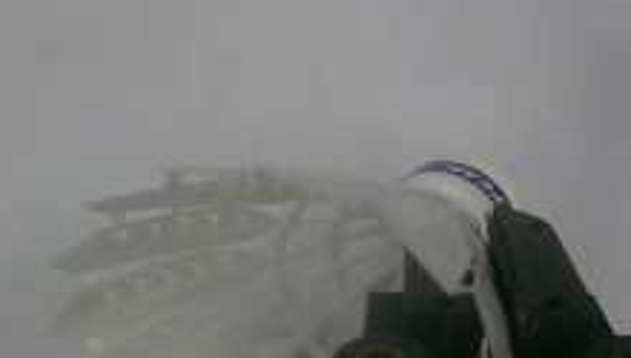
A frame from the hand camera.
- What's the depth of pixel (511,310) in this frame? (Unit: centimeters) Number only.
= 8
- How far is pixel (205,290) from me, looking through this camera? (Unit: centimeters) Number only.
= 11
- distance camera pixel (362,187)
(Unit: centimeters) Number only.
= 13
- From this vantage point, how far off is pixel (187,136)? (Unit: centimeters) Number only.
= 15
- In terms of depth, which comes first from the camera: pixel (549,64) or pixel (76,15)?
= pixel (76,15)
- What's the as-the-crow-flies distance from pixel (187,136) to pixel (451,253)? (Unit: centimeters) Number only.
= 7
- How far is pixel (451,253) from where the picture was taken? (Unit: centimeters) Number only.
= 10
